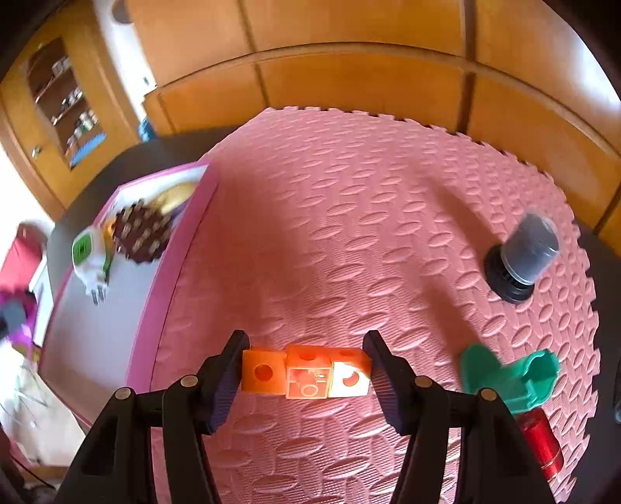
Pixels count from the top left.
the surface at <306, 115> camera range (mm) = 353
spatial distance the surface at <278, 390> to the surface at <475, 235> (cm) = 21
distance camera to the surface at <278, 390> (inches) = 4
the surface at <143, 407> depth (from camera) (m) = 0.06
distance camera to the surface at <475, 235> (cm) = 18
